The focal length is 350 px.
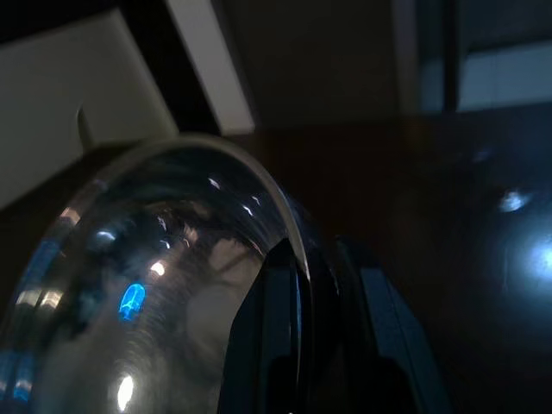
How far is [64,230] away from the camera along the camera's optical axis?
172 millimetres

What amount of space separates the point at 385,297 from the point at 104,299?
0.148 m

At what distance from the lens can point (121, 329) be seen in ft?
0.549

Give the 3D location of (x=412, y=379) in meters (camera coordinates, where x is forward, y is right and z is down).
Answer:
(0.063, 0.025, 0.032)

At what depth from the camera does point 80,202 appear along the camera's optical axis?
171 mm

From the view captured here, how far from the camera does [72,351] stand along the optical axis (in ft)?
0.535

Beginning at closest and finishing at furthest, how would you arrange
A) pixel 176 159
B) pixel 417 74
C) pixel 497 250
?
pixel 176 159 → pixel 497 250 → pixel 417 74

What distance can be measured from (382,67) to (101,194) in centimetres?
87.0

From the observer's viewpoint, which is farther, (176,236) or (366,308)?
(176,236)

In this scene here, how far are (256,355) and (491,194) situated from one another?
32.2 cm

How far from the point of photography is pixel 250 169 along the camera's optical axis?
0.389 feet

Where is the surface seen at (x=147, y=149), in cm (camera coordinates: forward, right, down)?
(14.7, -5.4, -2.2)

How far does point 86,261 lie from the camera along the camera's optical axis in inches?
6.88

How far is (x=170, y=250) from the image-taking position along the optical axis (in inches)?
6.81

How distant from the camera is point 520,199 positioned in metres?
0.301

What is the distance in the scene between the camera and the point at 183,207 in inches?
6.53

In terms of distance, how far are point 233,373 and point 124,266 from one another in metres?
0.129

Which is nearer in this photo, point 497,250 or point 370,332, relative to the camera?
point 370,332

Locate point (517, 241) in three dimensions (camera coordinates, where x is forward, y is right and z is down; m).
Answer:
(0.268, 0.189, 0.030)

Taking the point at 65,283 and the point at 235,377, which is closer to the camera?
the point at 235,377

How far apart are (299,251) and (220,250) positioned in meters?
0.077

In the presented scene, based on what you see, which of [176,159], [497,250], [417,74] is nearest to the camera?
[176,159]

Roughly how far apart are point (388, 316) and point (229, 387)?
0.114 ft
